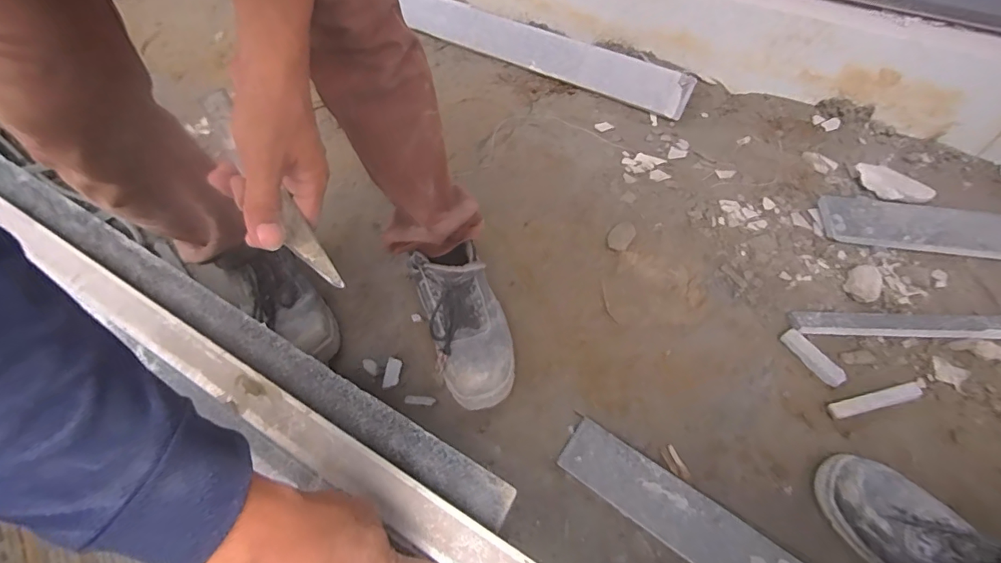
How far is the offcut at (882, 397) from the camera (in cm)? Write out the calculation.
Edge pixels: (827, 412), (925, 386)
Actual size ~ 14.1 cm
Apparent size = sqrt((925 - 827)**2 + (412 - 386)**2) = 101 px
Focal length ~ 480 px
Depth = focal length * actual size / apparent size = 480 * 14.1 / 101 = 67.0 cm
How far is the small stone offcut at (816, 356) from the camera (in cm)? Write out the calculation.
Edge pixels: (784, 333), (842, 383)
Actual size ~ 11.3 cm
Apparent size = sqrt((842 - 784)**2 + (383 - 333)**2) = 77 px
Depth = focal length * actual size / apparent size = 480 * 11.3 / 77 = 70.4 cm
